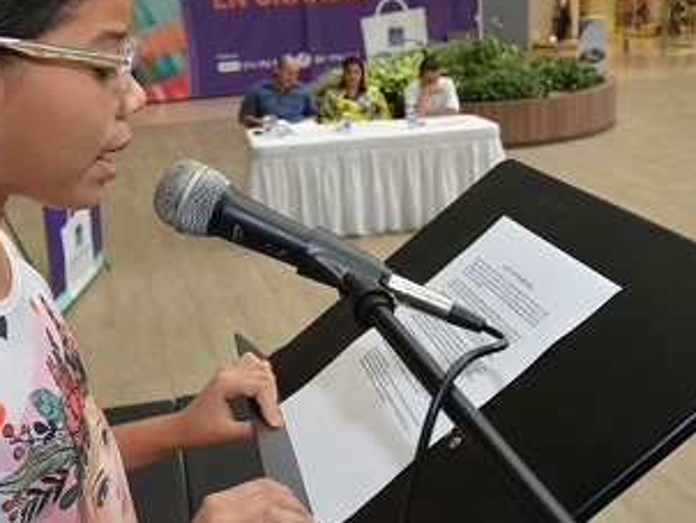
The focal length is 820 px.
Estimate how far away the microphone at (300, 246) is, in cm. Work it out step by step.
Edge pixels: (166, 171), (498, 336)
Actual span across the line of sight ≈ 38.1 cm
Apparent span = √((498 − 166)² + (336 − 171)²) = 371 px
Depth = focal length × actual span ÷ apparent span = 820 × 38.1 ÷ 371 = 84.2 cm
